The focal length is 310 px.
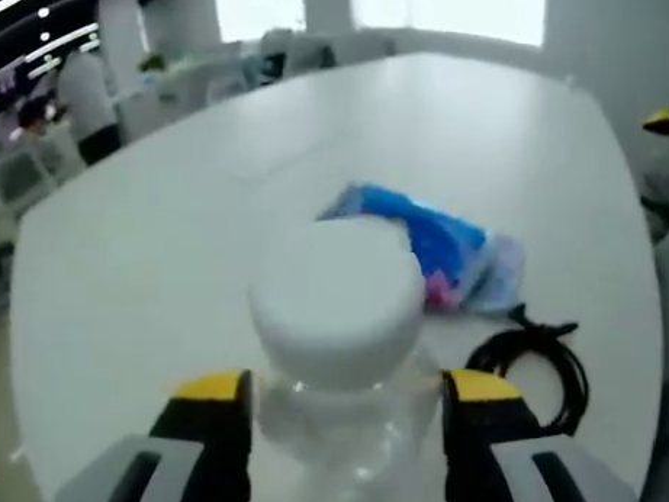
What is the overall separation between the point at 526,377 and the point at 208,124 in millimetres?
845

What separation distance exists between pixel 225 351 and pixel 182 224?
0.722 feet

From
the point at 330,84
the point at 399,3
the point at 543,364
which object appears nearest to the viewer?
the point at 543,364

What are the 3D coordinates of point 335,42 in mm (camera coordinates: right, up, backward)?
(1, 1052, -1306)

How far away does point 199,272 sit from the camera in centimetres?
31.0

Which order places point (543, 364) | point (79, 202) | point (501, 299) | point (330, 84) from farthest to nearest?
point (330, 84) > point (79, 202) > point (501, 299) > point (543, 364)

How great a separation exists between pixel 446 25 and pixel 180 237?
2.655 metres

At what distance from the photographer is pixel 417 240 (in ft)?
0.873

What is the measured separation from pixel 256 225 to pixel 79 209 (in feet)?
1.438

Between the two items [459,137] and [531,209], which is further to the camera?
[459,137]

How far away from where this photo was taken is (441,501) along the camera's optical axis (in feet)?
0.445

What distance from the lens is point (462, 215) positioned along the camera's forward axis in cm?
34.8

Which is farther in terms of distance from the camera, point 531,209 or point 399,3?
point 399,3

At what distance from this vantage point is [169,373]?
8.62 inches

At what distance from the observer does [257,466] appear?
16.4cm

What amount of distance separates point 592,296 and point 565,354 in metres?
0.104

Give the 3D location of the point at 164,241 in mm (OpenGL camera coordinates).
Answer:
(-219, 11, -355)

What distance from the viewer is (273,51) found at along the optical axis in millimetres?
2336

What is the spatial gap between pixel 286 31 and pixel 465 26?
1598 mm

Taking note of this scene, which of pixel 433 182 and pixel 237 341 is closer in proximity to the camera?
pixel 237 341

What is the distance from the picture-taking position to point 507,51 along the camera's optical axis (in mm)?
1742

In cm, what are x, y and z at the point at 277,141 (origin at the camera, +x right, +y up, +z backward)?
(-11.0, 21.0, -56.1)

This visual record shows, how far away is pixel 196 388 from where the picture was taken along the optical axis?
0.094 m
